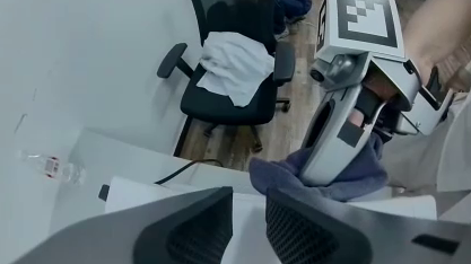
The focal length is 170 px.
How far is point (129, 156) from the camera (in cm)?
42.8
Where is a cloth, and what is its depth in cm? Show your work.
Location: (238, 62)
Opposite edges: (219, 93), (248, 38)
Size in pixels = sqrt((248 - 219)^2 + (93 - 38)^2) = 62 px
True size ≈ 34.2 cm
Depth = focal length * true size / size in pixels = 170 * 34.2 / 62 = 93.8 cm
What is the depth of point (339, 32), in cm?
11.8
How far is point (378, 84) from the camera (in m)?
0.123
